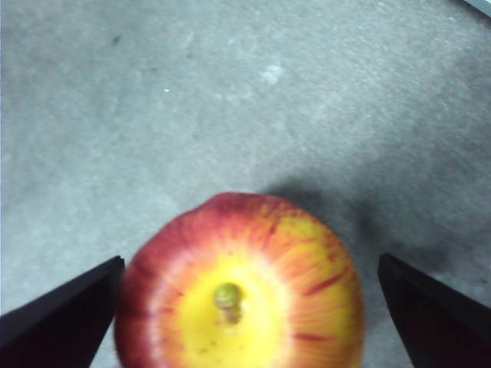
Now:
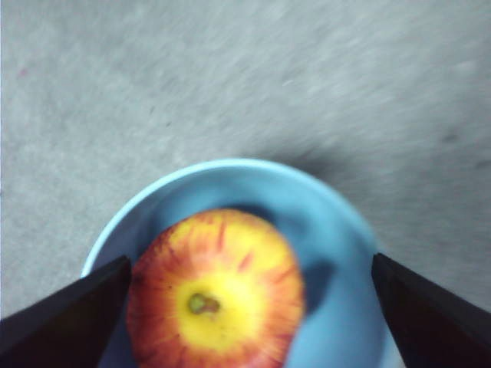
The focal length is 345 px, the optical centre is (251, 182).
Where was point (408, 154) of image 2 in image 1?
out of view
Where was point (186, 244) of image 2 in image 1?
moved
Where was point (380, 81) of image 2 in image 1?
out of view
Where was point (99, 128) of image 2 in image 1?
out of view
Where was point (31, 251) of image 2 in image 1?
out of view
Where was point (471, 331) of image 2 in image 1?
on the gripper
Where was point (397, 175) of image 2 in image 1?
out of view
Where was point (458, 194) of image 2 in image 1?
out of view
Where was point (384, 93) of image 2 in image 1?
out of view
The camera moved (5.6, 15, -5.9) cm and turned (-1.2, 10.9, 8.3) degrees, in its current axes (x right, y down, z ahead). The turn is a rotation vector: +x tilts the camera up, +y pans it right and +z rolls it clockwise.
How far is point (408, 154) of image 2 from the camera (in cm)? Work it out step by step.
Match in image 1: out of view, so can't triangulate
Depth by eye: about 19.2 cm
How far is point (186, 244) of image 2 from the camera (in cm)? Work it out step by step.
Match in image 1: it moved, so can't triangulate
Depth by eye: about 12.3 cm
